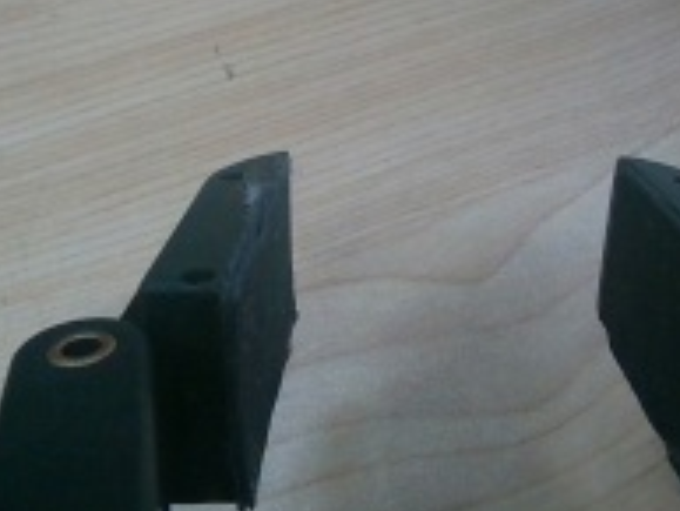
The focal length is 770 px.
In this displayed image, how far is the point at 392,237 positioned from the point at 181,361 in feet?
0.251

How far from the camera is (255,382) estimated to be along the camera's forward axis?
0.085m

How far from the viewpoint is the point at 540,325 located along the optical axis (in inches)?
5.32

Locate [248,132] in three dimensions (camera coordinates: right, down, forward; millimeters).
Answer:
(-19, -27, 164)

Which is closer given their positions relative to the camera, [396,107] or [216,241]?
[216,241]

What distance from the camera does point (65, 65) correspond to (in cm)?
17.9

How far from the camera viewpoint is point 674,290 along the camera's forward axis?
84mm

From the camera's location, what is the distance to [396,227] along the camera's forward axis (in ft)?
0.486

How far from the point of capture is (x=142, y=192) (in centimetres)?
15.8

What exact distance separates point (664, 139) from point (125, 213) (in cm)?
11.1

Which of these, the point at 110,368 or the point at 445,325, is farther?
the point at 445,325

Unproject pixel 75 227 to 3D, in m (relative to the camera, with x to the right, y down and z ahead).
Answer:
(-0.052, -0.006, 0.154)

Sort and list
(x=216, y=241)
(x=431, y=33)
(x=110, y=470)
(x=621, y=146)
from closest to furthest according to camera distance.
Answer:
(x=110, y=470) → (x=216, y=241) → (x=621, y=146) → (x=431, y=33)

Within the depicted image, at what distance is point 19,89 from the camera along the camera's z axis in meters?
0.176

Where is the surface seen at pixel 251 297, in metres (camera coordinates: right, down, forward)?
(-0.009, 0.004, 0.082)

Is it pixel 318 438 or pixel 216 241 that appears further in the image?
pixel 318 438

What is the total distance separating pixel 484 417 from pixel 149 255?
0.228 ft

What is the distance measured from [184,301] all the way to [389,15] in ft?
0.405

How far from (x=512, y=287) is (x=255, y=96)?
0.233 ft

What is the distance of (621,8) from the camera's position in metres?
0.173

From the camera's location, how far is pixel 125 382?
0.219 feet

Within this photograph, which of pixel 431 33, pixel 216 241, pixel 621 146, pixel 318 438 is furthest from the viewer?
pixel 431 33

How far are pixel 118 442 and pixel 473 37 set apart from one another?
0.138m
